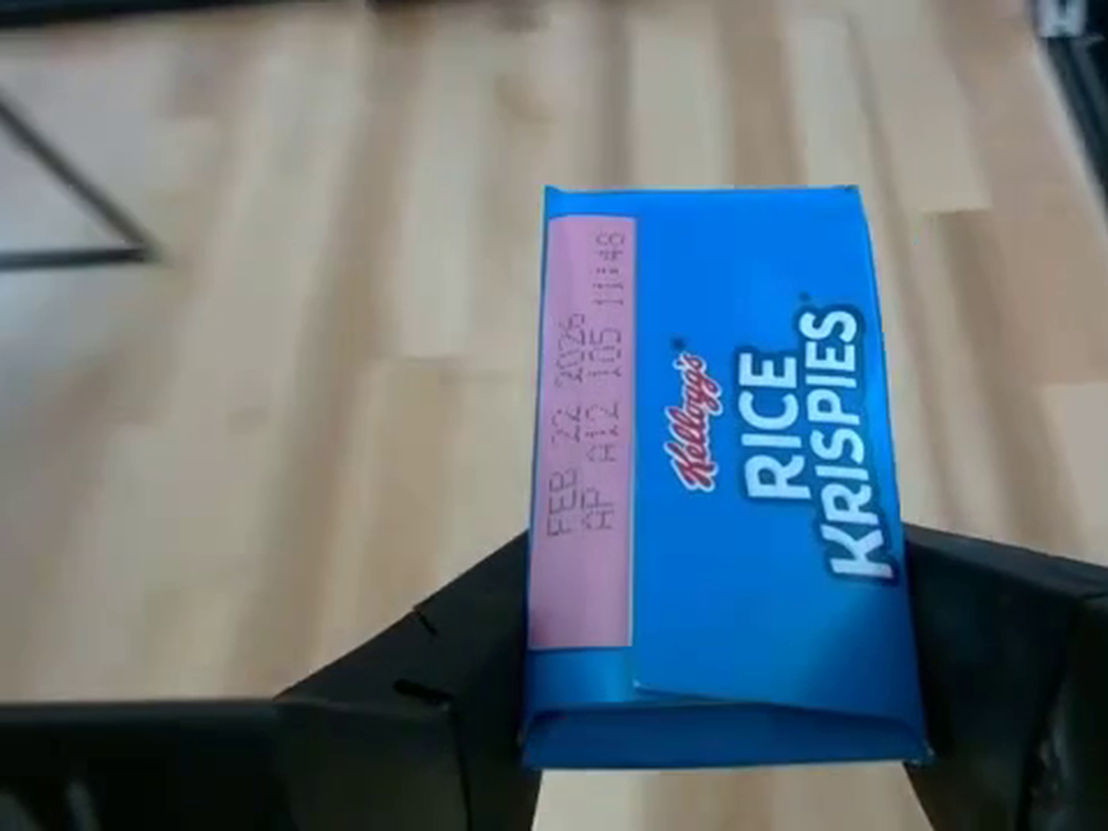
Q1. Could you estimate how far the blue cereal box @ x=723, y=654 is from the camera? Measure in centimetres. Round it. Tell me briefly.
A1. Looking through the camera, the blue cereal box @ x=723, y=654 is about 7 cm away.

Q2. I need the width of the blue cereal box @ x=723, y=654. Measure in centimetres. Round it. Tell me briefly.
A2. The span of the blue cereal box @ x=723, y=654 from edge to edge is 4 cm.

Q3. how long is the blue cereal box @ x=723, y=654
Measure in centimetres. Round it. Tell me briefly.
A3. Physically, the blue cereal box @ x=723, y=654 is about 7 cm in length.

